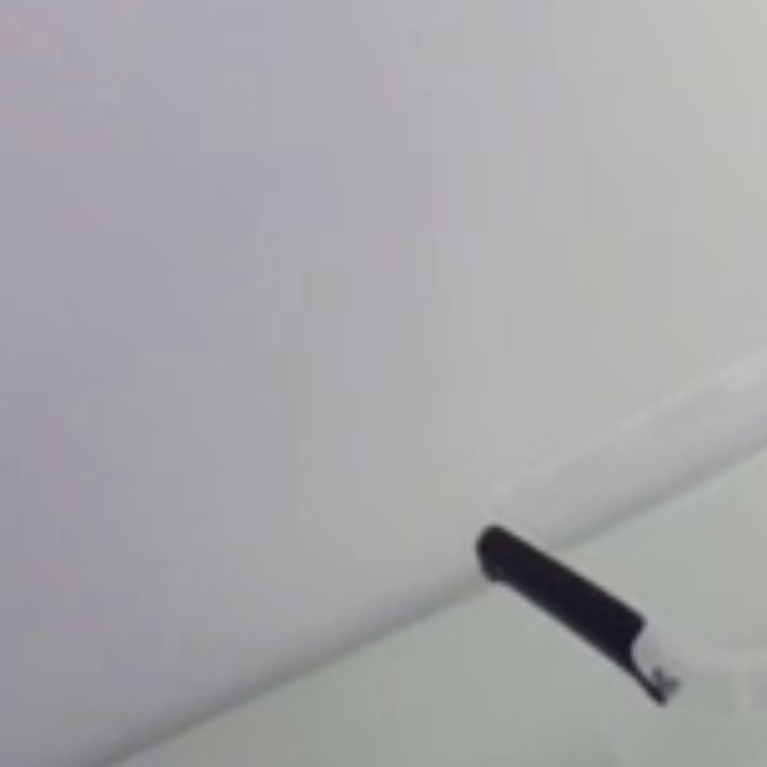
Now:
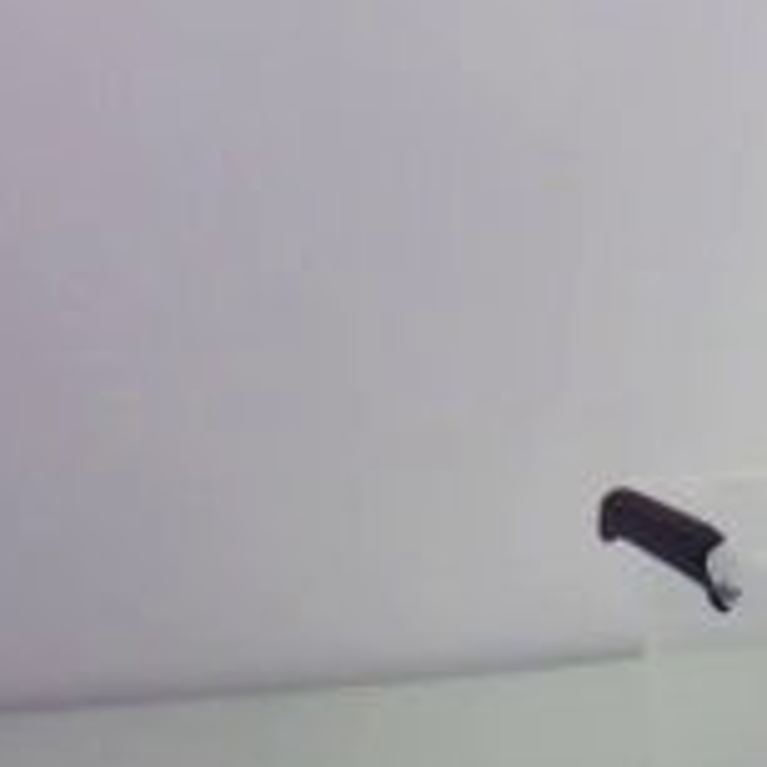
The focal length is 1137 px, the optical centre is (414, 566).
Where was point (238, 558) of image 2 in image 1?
[101, 608]
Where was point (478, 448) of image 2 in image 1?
[304, 407]
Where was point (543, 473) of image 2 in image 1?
[381, 407]
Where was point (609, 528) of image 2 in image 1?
[493, 569]
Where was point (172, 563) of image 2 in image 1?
[38, 638]
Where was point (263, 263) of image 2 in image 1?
[8, 302]
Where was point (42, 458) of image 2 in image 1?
out of view
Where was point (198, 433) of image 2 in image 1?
[10, 502]
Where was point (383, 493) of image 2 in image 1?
[223, 489]
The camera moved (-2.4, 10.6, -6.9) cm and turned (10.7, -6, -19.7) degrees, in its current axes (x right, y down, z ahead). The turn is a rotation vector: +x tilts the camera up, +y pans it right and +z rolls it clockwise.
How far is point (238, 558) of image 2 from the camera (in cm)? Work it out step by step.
Same point in image 1: (101, 608)
Lens distortion: too large to triangulate
Depth by eye ≈ 78.1 cm
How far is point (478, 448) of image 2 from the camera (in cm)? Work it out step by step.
Same point in image 1: (304, 407)
Lens distortion: small
With the camera's turn undone = (304, 407) rotated by (-10.7, 6, 19.7) degrees = (445, 609)
Parallax in y = 609 - 448 = 161 px
Pixels from centre = 609 - 566 = 43 px
Depth = (focal length × move down - pixels from centre × move ahead) / parallax = (1137 × 10.6 - 43 × (-6.9)) / 161 = (12052.2 - (-296.7)) / 161 = 12348.9 / 161 = 76.7 cm
